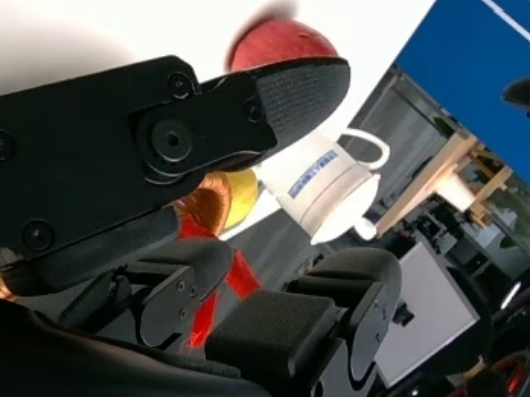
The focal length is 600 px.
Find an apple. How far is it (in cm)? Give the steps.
Location: (282, 38)
Endpoints: (229, 47), (321, 33)
Apparent span = sqrt((321 - 229)**2 + (47 - 33)**2) = 93 px
Physical span ~ 6.5 cm
Distance = focal length * physical span / apparent span = 600 * 6.5 / 93 = 41.9 cm
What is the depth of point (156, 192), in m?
0.084
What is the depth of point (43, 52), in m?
0.270
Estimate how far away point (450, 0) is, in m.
1.195
